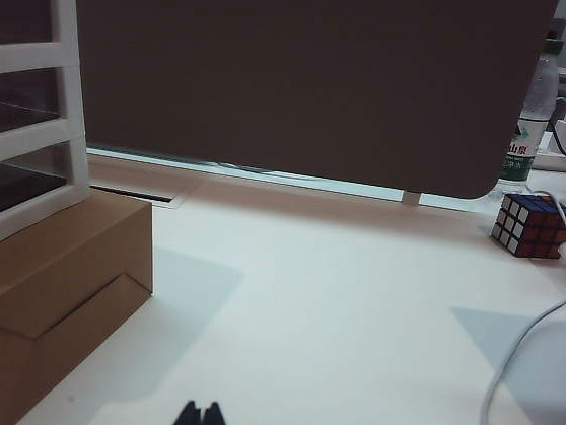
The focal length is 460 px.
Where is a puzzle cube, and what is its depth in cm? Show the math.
Pixel: (527, 225)
Edge pixels: (527, 256), (530, 194)
Size in the image = √((530 - 527)² + (256 - 194)²) = 62 px
True size ≈ 7.8 cm
Depth = focal length × true size / size in the image = 460 × 7.8 / 62 = 57.9 cm
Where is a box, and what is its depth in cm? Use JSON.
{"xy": [28, 294], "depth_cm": 26.9}
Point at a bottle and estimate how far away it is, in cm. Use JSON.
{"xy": [529, 123], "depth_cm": 69.4}
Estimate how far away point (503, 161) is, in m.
0.605
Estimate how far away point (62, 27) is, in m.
0.303
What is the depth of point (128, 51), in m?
0.653
